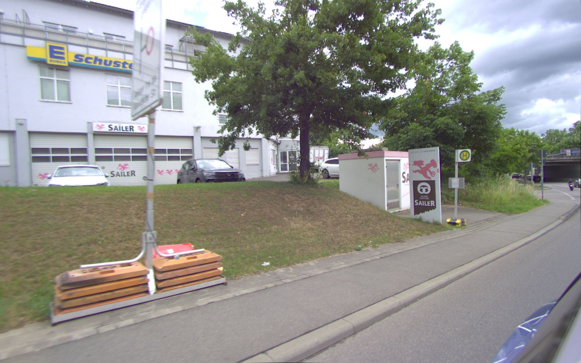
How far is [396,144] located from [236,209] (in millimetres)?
13276

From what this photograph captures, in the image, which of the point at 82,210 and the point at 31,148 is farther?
the point at 31,148

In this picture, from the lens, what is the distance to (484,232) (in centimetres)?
882

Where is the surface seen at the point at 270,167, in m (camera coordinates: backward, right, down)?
(-27.19, -1.49, -0.95)

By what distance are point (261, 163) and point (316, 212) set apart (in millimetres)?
19045

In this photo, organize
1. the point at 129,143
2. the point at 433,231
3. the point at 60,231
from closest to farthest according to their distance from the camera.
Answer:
the point at 60,231, the point at 433,231, the point at 129,143

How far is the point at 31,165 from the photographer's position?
18.3m

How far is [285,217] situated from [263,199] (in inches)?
34.0

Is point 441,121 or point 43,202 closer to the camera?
point 43,202

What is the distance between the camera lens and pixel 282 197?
8.36m

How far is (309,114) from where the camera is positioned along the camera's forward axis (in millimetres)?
10210

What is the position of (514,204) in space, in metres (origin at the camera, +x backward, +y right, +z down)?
(-15.02, 11.39, 1.27)

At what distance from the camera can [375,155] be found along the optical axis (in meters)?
13.2

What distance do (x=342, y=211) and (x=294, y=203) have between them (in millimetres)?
1409

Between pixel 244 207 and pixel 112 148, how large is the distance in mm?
17469

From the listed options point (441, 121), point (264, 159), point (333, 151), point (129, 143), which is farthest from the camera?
point (333, 151)

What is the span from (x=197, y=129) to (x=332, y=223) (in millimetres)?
18352

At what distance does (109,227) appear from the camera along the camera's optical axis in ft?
17.1

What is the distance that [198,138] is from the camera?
77.0 feet

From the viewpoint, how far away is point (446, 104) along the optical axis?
56.3ft

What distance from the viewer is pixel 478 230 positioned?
8982 millimetres

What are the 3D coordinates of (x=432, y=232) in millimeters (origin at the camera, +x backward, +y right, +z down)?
(-8435, 4087, 1482)

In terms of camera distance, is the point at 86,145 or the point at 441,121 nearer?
the point at 441,121
